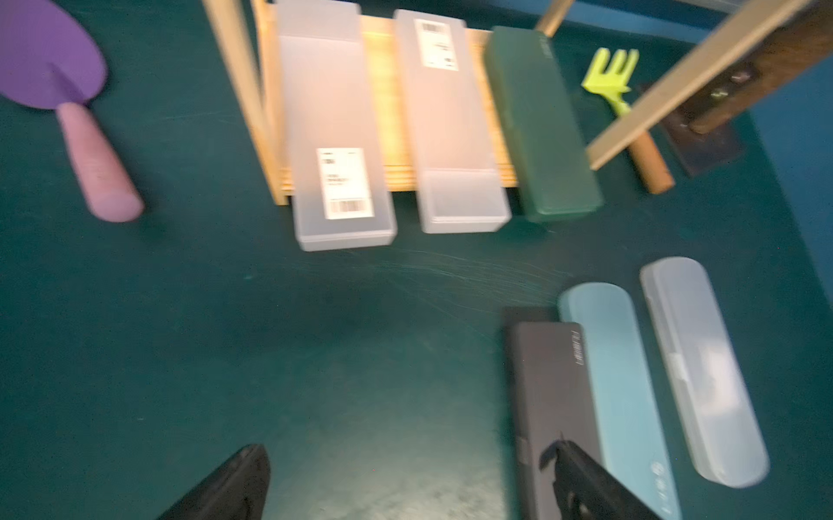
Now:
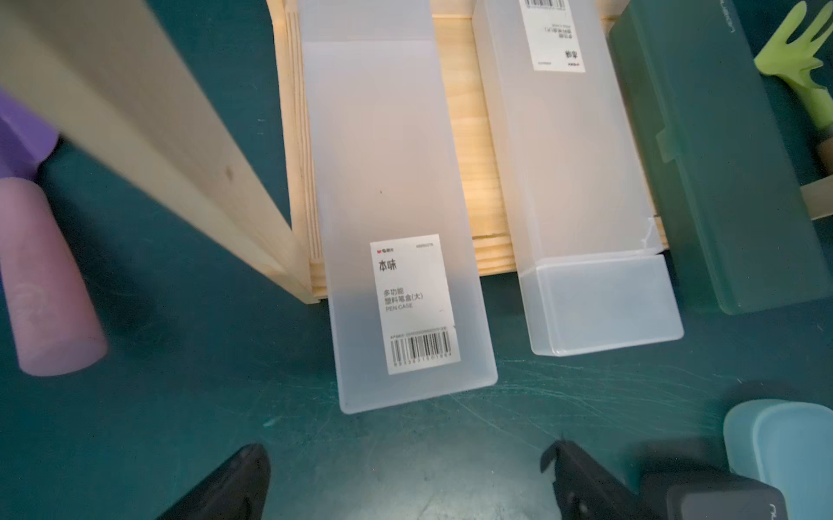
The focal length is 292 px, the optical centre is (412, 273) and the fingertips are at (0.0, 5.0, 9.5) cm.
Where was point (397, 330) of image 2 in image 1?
[334, 196]
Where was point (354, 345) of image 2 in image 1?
[307, 201]
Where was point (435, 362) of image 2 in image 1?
[357, 215]
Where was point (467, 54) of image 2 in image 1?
[390, 58]
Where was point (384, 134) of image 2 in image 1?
[329, 92]
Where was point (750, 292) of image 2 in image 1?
[553, 201]
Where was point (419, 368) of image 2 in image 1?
[347, 217]
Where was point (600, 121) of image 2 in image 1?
[466, 99]
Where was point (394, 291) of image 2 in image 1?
[332, 175]
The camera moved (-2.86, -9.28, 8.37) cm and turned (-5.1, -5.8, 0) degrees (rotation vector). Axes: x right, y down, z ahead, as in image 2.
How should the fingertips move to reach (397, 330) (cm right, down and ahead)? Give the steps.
Same point in image 1: (334, 196)
Lens distortion: small, but non-square pixels can throw off triangulation
Depth: about 12.4 cm
Right of the camera = (x - centre x) * depth / focal length = (397 - 412) * 12.4 / 292 = -0.6 cm
Down from the camera = (y - centre y) * depth / focal length = (330 - 273) * 12.4 / 292 = 2.4 cm
From the fingertips = (right, down, depth) - fingertips = (-0.6, 2.4, 12.4) - (0.0, 5.0, 9.5) = (-0.6, -2.6, 2.9) cm
Between the fingers? no
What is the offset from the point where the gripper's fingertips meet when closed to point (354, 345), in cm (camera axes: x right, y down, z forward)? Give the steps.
Same point in image 1: (307, 201)
Lens distortion: small
Corrected for the turn = (307, 201) rotated by (5.1, 5.8, 0) degrees = (337, 175)
Shift in y = 175 - 345 = -170 px
Pixels from centre = 175 - 273 = -98 px
Depth = (focal length * move down - pixels from centre * move ahead) / shift = (292 * (-9.28) - (-98) * 8.37) / (-170) = (-2709.76 - (-820.26)) / (-170) = -1889.5 / (-170) = 11.1 cm
Right of the camera = (x - centre x) * depth / focal length = (354 - 412) * 11.1 / 292 = -2.2 cm
Down from the camera = (y - centre y) * depth / focal length = (345 - 273) * 11.1 / 292 = 2.7 cm
From the fingertips = (right, down, depth) - fingertips = (-2.2, 2.7, 11.1) - (0.0, 5.0, 9.5) = (-2.2, -2.3, 1.6) cm
Between the fingers? no
